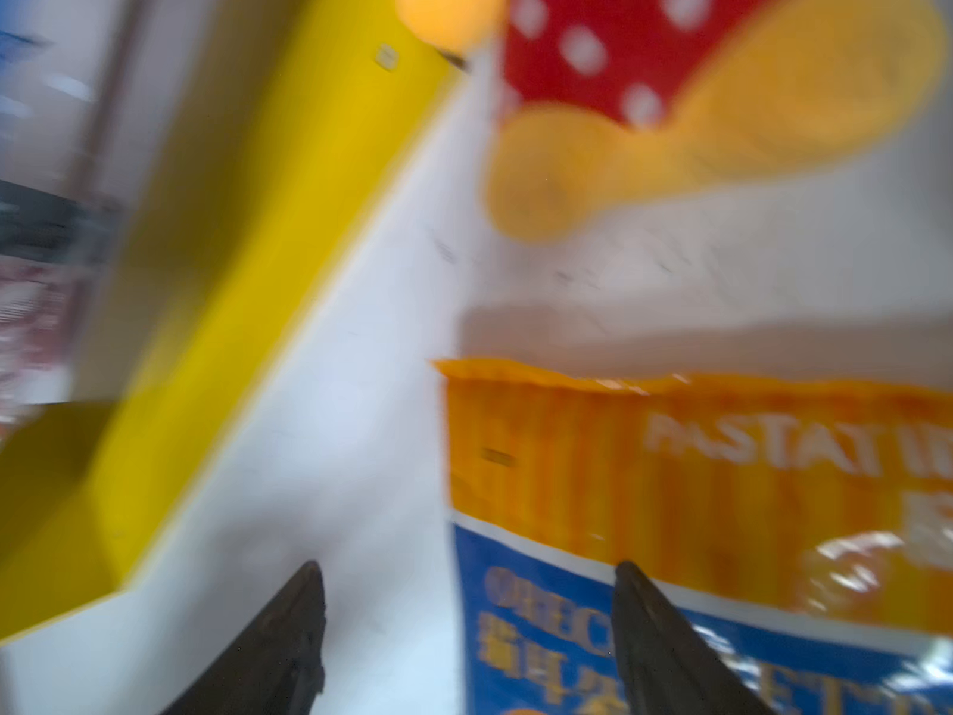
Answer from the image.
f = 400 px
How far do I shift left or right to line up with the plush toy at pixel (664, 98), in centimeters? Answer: 4.8 centimeters to the right
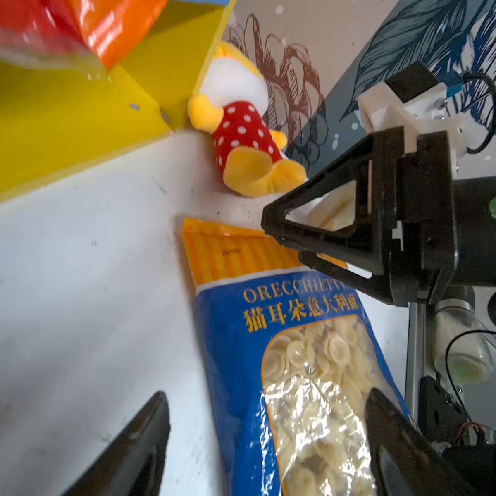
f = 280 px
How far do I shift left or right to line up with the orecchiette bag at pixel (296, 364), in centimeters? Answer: 2.5 centimeters to the right
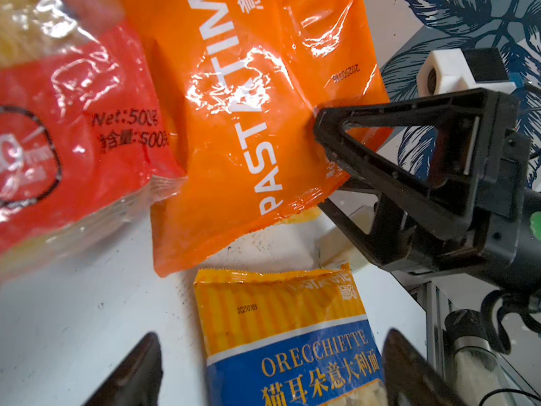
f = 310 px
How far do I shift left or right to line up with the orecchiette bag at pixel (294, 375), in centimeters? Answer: 2.0 centimeters to the right
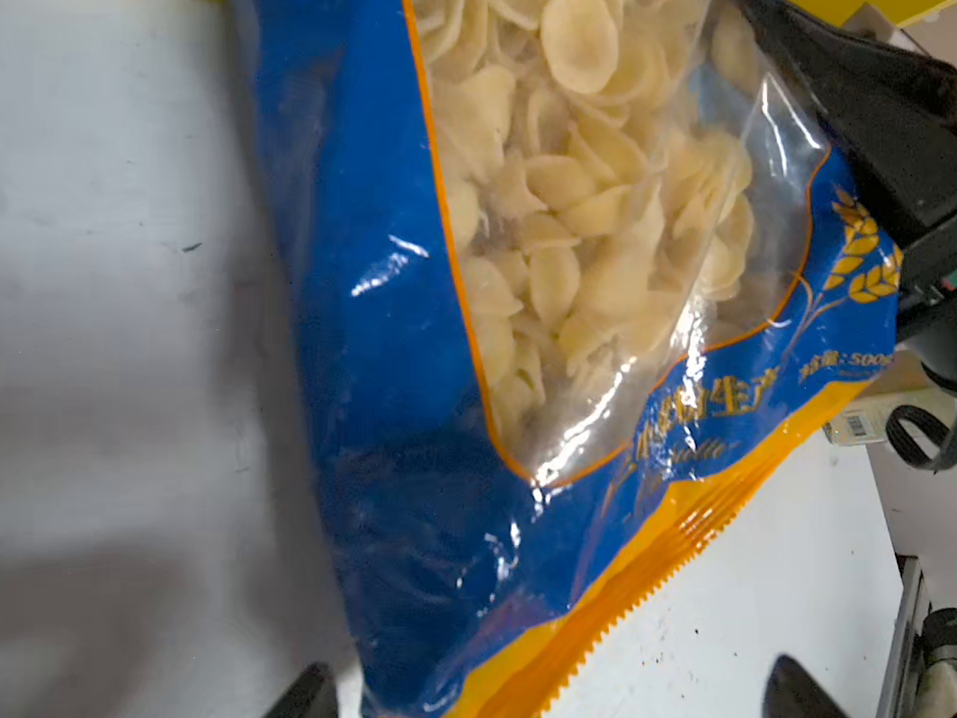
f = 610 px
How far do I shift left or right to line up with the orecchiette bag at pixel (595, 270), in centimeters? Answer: 1.1 centimeters to the right
